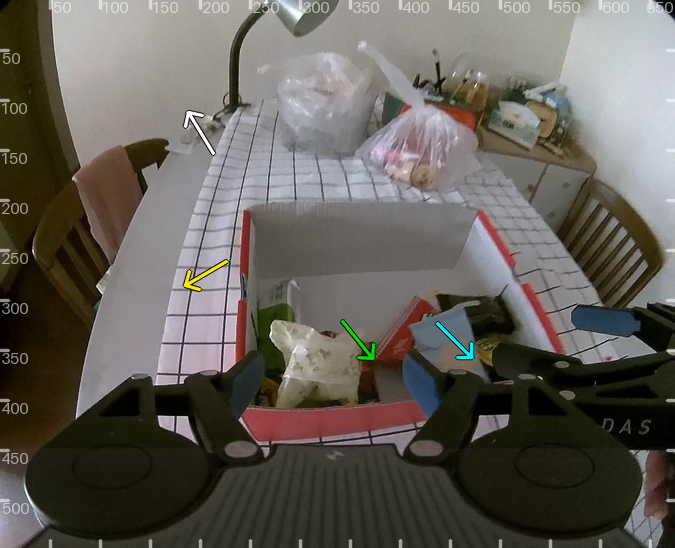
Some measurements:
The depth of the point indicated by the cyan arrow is 0.264 m.
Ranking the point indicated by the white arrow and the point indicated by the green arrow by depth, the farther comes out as the point indicated by the white arrow.
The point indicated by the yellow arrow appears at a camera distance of 0.377 m.
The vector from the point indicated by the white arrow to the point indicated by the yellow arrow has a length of 0.751 m.
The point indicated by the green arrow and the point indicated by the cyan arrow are 0.095 m apart.
